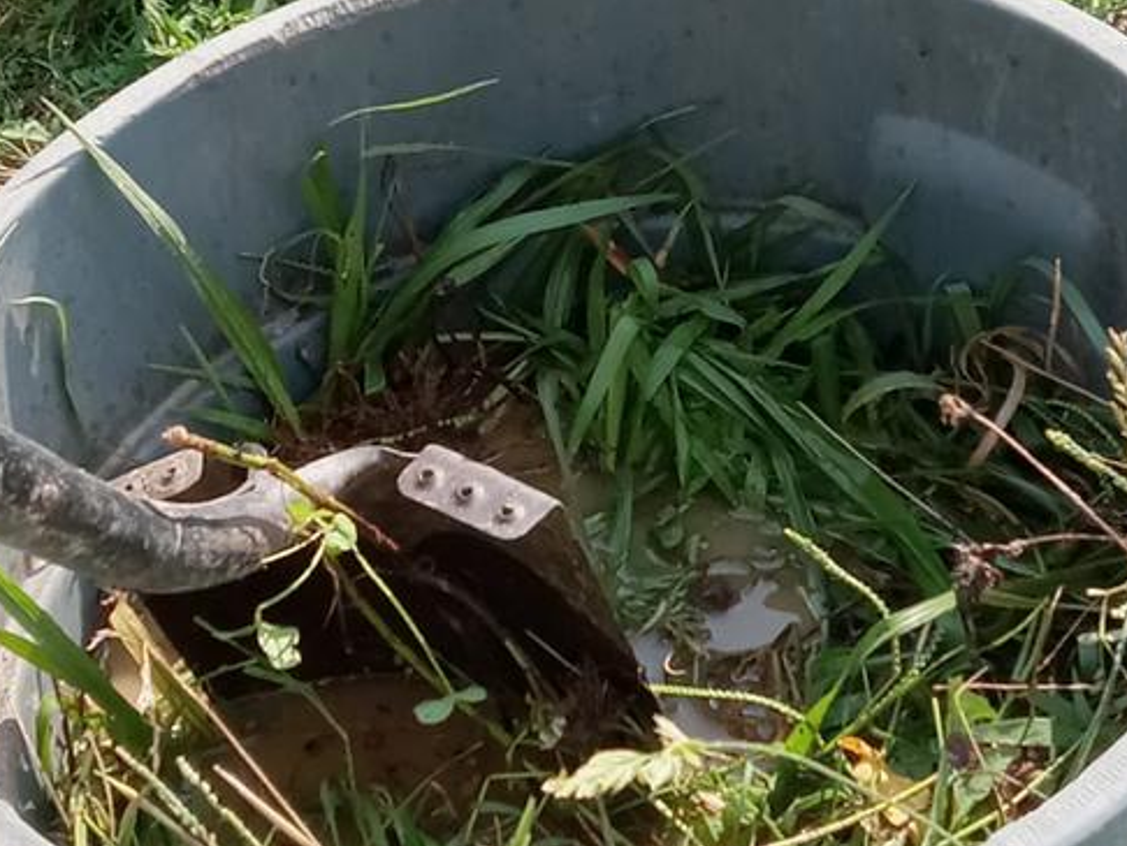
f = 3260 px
### width of the green grass blade at (205, 286)?
0.01 meters

### Range to the green grass blade at (205, 286)?
A. 2.92 meters B. 1.38 meters
B.

### The clump of grass at (657, 434) is how far from the camera?
A. 4.88 meters B. 1.51 meters C. 8.78 meters D. 2.72 meters
B.

